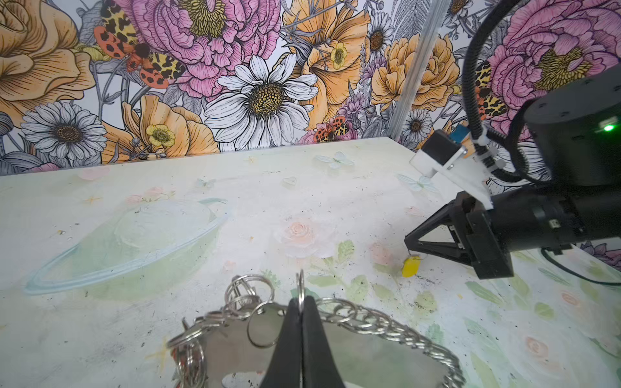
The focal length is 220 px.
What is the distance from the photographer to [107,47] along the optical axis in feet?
1.420

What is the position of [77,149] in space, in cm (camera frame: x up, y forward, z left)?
(7.8, 49.3, 51.0)

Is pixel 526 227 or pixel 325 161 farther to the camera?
pixel 325 161

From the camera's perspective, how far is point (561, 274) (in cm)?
40.9

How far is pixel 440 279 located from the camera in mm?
365

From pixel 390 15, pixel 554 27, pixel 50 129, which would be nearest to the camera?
pixel 50 129

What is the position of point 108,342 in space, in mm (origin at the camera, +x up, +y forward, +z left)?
(-161, 240, 213)

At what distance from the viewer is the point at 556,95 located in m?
0.180

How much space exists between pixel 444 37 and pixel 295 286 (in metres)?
0.872

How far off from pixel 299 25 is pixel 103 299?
2.135 ft

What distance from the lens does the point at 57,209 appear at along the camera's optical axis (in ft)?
1.234

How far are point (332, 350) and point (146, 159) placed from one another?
622mm

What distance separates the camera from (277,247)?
1.223ft

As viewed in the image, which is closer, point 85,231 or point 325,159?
point 85,231

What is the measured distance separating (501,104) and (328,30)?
1.748 feet

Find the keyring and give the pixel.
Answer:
(345, 315)

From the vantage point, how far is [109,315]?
0.260 m

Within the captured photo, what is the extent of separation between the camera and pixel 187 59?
0.500 m
